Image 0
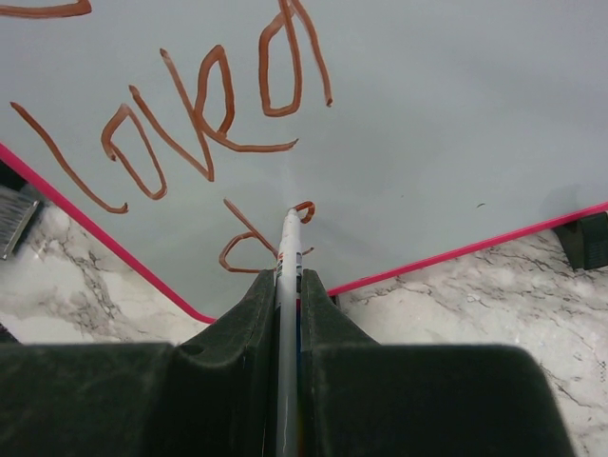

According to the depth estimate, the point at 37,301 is 34.6 cm from the camera.
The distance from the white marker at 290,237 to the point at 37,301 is 31.2 cm.
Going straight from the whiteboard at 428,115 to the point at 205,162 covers 10.0 cm.
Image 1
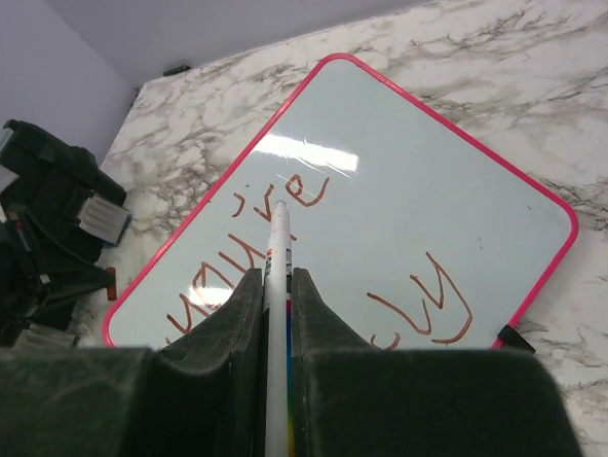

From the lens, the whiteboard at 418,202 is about 35.9 cm away.
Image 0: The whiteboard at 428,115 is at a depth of 15.7 cm.
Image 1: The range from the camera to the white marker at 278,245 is 15.3 cm.
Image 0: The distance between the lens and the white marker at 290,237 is 16.3 cm.
